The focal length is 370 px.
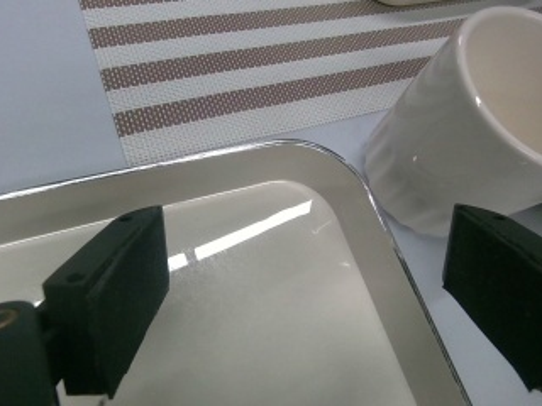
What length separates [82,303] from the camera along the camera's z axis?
61 millimetres

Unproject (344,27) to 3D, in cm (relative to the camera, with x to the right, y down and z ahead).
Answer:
(4.0, -9.5, 19.8)

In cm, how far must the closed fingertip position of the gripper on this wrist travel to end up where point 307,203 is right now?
3.6

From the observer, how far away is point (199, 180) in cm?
13.1

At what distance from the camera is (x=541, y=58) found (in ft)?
0.424

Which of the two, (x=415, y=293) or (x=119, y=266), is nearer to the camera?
(x=119, y=266)

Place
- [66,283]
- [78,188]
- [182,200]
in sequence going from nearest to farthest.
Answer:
[66,283] → [78,188] → [182,200]

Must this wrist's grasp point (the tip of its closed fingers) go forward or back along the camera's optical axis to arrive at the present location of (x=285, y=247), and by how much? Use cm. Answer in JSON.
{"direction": "forward", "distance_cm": 2.7}

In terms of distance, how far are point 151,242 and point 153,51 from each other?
0.112 m

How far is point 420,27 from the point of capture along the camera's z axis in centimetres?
21.4

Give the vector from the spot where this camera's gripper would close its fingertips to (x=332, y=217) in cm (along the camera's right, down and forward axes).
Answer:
(1.5, -0.2, 3.5)

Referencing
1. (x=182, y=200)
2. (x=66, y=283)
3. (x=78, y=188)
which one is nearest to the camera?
(x=66, y=283)

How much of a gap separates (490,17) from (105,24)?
0.502 ft

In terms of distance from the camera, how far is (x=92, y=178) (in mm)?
110

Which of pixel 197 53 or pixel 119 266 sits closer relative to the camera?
pixel 119 266

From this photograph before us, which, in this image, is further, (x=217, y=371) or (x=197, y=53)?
(x=197, y=53)

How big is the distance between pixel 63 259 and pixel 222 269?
0.052m

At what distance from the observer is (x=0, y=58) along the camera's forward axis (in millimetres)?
146

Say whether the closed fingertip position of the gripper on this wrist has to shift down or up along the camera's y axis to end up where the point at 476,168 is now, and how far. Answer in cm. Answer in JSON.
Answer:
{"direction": "up", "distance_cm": 1.8}

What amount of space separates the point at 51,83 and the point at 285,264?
0.118 metres

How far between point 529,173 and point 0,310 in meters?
0.128

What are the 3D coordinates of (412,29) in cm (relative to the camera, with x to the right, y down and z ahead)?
(8.2, -10.0, 21.1)

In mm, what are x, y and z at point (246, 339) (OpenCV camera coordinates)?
(-8, 47, 126)

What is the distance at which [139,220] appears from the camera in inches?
3.38

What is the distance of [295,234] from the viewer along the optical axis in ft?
0.471

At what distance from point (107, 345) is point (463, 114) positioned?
0.352 feet

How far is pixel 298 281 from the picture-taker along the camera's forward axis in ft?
0.451
